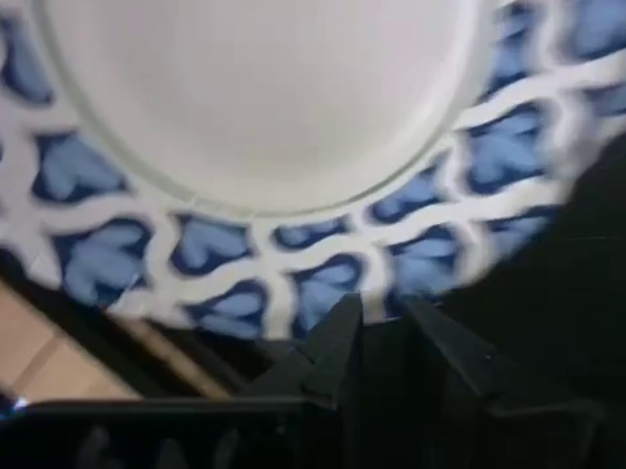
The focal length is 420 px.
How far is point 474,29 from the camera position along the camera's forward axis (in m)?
0.147

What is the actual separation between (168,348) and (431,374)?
0.237 meters

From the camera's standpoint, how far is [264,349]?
268 mm

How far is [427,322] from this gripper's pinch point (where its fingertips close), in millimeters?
25

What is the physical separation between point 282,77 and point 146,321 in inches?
7.23

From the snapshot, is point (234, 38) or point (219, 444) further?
point (234, 38)

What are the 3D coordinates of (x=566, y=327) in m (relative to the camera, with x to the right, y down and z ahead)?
(0.151, 0.056, 0.240)

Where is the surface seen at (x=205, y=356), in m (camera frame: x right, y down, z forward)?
(-0.069, 0.079, 0.277)

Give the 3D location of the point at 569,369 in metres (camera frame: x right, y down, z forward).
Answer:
(0.158, 0.083, 0.248)

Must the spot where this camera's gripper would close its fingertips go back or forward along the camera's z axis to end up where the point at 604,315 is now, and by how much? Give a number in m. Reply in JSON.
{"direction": "forward", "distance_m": 0.124}

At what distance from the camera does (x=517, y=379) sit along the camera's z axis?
6.1cm

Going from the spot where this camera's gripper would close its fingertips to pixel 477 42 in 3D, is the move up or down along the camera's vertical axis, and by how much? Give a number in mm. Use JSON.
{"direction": "up", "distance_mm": 90}

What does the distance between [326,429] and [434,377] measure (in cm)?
3.7

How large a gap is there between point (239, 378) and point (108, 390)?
10.8 cm

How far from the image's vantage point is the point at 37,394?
1.121 feet

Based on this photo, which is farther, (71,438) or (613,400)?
(613,400)

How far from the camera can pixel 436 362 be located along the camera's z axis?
0.242ft

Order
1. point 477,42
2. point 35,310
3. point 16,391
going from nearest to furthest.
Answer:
point 477,42 < point 35,310 < point 16,391

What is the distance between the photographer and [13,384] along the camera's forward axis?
0.343 meters

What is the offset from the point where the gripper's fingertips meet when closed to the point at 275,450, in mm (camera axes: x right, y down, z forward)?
(-21, -2, -72)

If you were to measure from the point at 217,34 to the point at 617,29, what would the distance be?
0.478 feet

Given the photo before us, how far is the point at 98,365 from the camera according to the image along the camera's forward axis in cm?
28.2

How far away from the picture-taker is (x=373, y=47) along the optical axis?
0.158 meters

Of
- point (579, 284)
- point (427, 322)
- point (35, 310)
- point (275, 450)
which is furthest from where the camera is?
point (35, 310)

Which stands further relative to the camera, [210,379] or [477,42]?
[210,379]

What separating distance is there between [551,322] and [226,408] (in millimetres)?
256

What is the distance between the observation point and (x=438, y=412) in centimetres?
7.4
